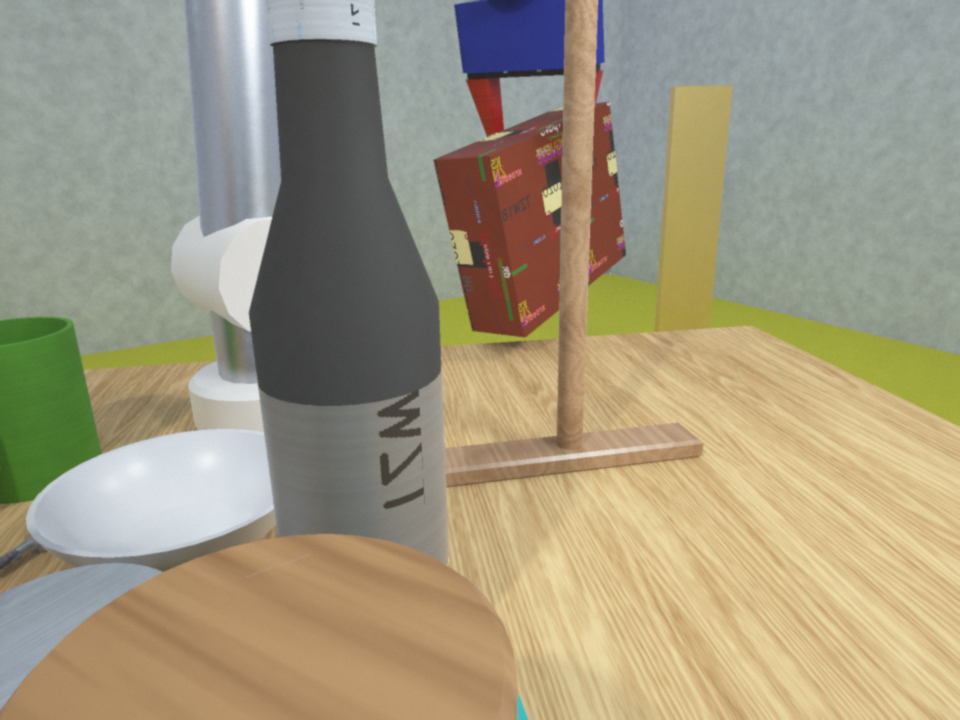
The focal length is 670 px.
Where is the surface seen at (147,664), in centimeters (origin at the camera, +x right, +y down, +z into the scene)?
(-5.2, 4.8, 10.5)

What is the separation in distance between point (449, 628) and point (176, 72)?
3623 millimetres

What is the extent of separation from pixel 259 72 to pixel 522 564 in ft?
1.041

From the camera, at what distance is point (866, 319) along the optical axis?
335.2 centimetres

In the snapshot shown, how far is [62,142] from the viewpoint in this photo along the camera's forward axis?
2982 millimetres

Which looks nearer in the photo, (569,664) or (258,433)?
(569,664)

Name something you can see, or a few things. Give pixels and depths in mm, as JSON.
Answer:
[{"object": "bowl", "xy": [158, 501], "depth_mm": 356}, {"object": "bottle", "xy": [344, 302], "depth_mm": 188}]

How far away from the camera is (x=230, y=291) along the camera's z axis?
40.2 cm

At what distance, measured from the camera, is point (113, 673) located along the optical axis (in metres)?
0.103

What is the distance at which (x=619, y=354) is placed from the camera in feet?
1.973

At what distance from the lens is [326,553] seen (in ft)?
0.434

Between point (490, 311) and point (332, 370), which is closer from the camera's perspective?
point (332, 370)

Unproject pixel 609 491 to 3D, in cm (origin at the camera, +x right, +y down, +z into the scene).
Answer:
(7.2, 7.3, 37.2)

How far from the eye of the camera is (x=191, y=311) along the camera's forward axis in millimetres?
3453

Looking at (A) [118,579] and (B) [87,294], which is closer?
(A) [118,579]

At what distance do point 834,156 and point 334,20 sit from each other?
3761 mm

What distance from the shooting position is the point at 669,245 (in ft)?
7.382

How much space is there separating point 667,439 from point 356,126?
28.8 cm
